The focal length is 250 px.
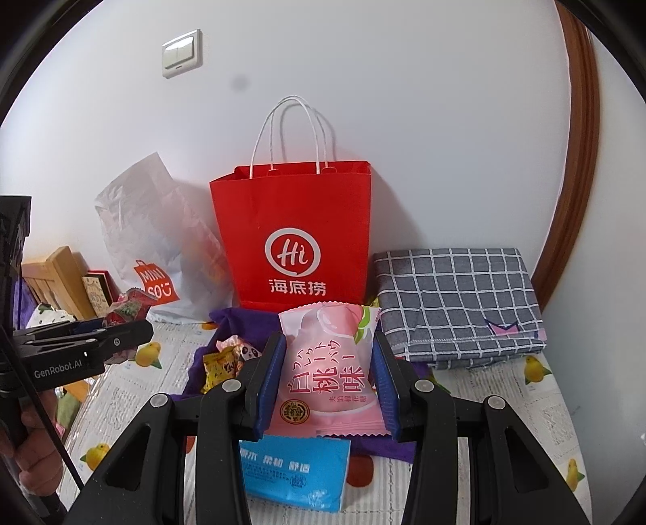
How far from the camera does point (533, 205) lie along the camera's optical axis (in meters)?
0.381

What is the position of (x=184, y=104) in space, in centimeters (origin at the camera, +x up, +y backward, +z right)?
(30.9, -31.5, -26.1)

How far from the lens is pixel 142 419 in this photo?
50 mm

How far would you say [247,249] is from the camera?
365 millimetres

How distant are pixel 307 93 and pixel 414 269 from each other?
0.363m

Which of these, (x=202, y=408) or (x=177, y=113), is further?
(x=177, y=113)

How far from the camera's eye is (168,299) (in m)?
0.387

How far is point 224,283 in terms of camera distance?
434mm

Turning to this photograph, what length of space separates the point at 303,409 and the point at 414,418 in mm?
43

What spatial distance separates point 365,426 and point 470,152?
449 mm

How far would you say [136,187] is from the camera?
26.6 cm

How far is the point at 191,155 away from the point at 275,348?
442 mm

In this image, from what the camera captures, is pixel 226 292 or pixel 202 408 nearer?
pixel 202 408

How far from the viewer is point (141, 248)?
31.6 cm

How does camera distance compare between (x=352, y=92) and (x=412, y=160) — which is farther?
(x=412, y=160)

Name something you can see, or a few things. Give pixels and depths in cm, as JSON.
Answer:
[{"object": "folded grey checked cloth", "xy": [456, 299], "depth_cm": 40.8}, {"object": "pink peach snack packet", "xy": [329, 372], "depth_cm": 9.5}, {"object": "blue tissue pack", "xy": [295, 473], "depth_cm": 19.1}]

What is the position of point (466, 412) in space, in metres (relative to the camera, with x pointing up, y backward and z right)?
(-0.046, -0.064, 0.046)

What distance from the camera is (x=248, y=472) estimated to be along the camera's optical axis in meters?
0.188
